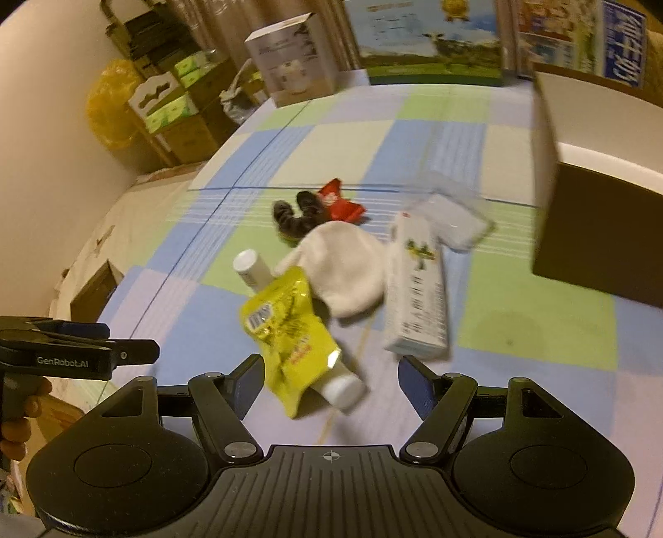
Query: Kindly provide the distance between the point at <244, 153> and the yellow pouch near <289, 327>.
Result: 41.3 centimetres
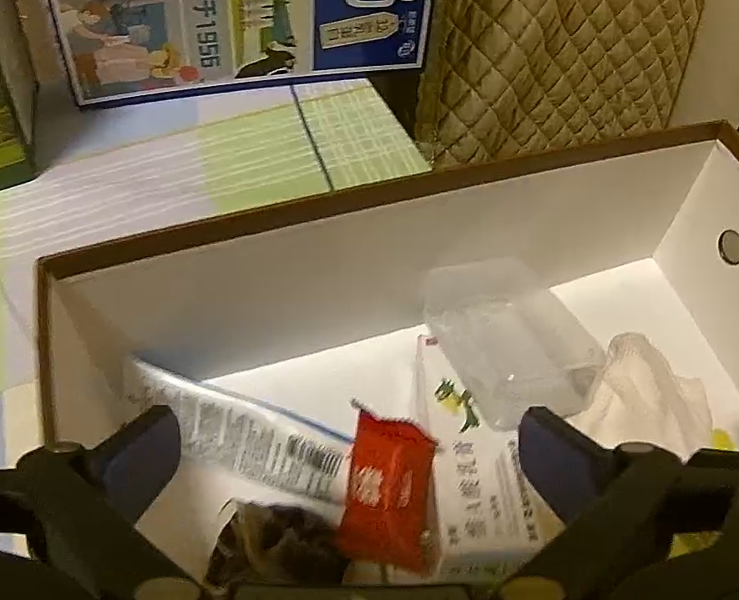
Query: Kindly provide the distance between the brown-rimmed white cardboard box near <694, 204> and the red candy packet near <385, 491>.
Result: 24.5 centimetres
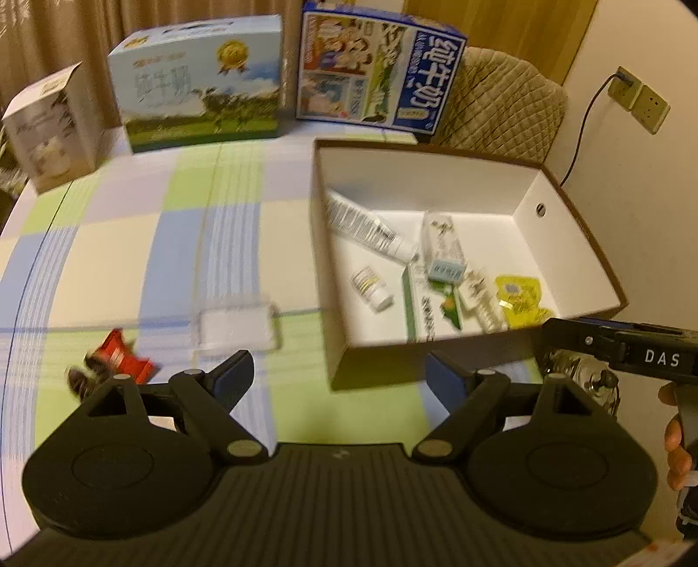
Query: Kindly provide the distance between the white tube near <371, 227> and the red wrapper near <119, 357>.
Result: 32.1 centimetres
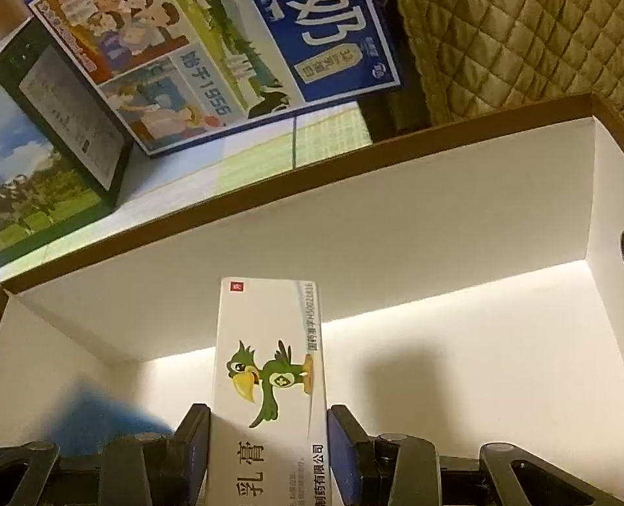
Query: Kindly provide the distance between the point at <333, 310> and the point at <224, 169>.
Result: 21.2 centimetres
